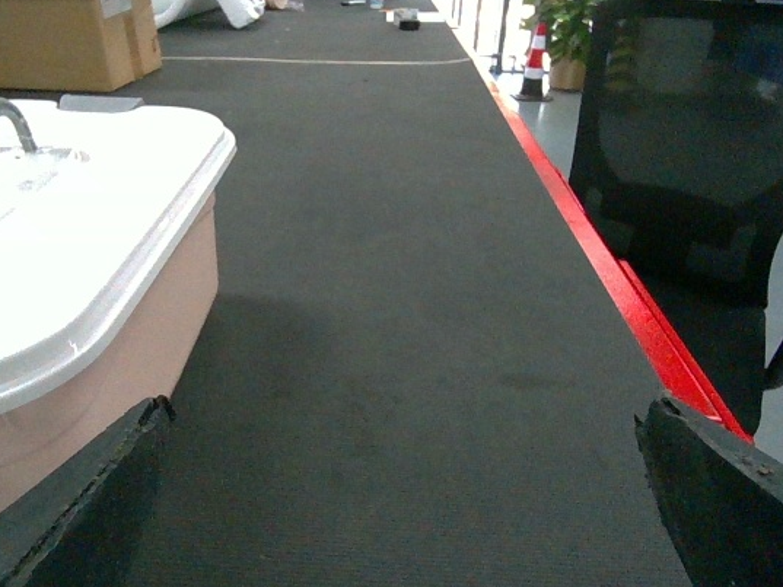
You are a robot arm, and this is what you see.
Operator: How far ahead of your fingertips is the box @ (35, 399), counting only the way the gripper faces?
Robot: Something like 0.09 metres.
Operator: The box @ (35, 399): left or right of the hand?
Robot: Left for the box @ (35, 399).
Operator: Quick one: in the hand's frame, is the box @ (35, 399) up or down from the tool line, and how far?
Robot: It's 0.08 metres down in the gripper's frame.
